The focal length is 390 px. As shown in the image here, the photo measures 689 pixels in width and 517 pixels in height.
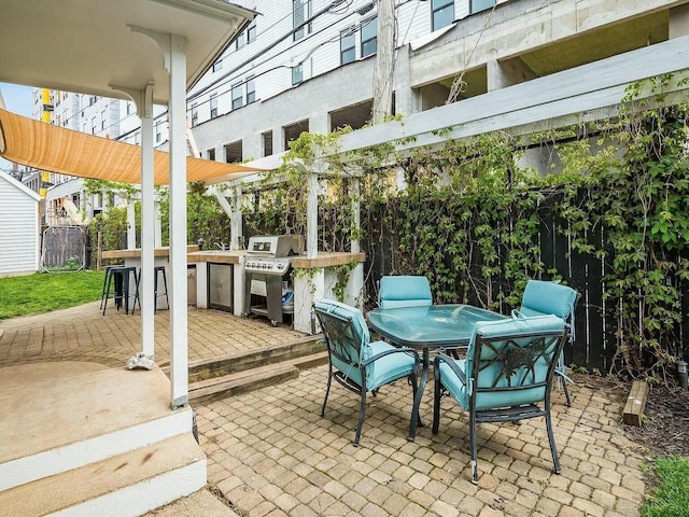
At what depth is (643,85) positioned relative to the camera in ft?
10.0

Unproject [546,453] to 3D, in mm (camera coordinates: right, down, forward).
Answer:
(1404, 1359, 2707)

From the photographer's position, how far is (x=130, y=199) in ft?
25.3

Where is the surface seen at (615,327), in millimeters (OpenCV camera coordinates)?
(2840, 728, 4082)

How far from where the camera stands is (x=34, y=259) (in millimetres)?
14375

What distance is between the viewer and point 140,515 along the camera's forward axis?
6.57 feet

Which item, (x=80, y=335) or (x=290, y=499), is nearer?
(x=290, y=499)

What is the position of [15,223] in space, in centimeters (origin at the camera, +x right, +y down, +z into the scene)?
(-1181, -126, 1398)

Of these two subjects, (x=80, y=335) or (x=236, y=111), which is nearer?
(x=80, y=335)

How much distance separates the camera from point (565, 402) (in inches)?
140

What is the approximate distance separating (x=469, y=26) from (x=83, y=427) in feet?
37.4

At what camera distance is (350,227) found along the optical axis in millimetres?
6211

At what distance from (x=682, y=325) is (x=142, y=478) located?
4.64m

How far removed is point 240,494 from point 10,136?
13.5 feet

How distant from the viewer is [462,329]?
3.16 m

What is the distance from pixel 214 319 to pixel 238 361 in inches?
83.0

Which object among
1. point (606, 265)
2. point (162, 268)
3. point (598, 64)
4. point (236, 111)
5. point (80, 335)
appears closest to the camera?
point (598, 64)

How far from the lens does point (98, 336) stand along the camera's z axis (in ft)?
16.7

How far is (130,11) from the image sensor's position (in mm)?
2307

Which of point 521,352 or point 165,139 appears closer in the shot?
point 521,352

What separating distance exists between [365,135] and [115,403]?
358 cm

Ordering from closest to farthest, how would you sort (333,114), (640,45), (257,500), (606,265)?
(257,500) → (606,265) → (640,45) → (333,114)

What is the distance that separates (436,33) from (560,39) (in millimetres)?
3155
